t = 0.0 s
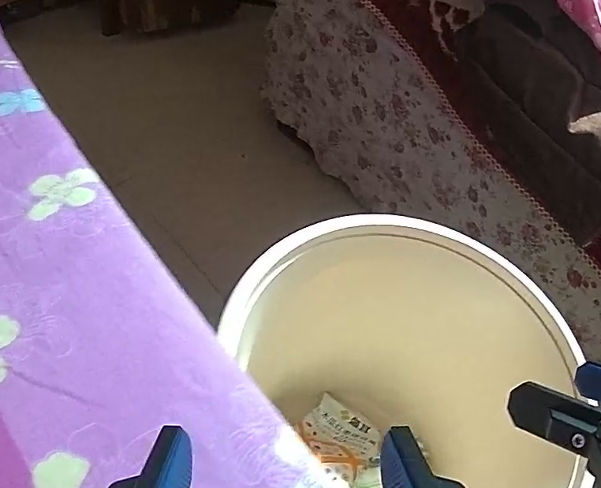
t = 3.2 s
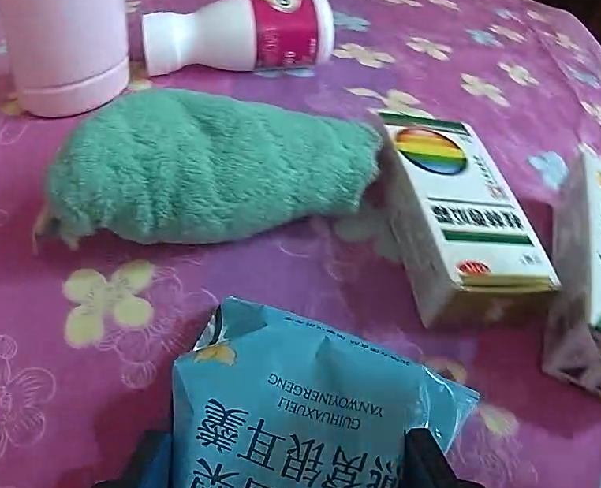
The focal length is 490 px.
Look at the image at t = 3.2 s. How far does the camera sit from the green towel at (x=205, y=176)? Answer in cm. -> I'd say 16.0 centimeters.
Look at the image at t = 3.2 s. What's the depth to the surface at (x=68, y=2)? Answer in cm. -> Close to 19.4 centimeters.
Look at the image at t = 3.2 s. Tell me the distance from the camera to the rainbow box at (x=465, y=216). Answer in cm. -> The camera is 17.8 centimeters from the rainbow box at (x=465, y=216).
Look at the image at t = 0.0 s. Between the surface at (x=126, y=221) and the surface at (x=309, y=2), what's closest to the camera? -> the surface at (x=126, y=221)
